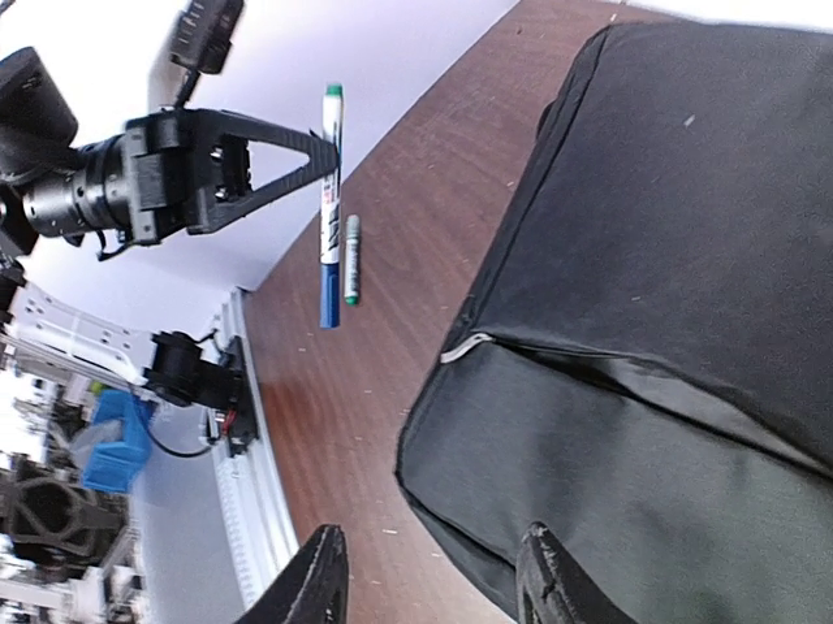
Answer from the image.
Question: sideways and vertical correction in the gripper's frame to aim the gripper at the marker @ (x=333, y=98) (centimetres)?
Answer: It's 4.9 centimetres to the left and 10.4 centimetres up in the gripper's frame.

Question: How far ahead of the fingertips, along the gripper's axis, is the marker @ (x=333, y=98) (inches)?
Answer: Looks like 7.0 inches.

